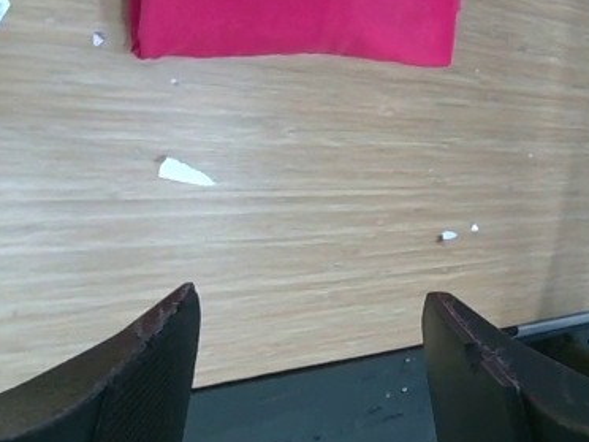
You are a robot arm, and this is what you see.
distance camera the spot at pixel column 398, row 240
Approximately 46.7 centimeters
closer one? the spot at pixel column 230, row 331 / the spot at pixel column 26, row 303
The spot at pixel column 26, row 303
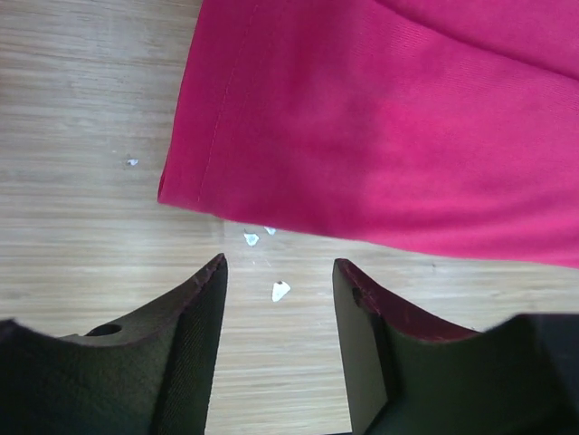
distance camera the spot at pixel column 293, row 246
Approximately 16.9 centimeters
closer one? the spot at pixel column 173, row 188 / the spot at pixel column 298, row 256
The spot at pixel column 173, row 188
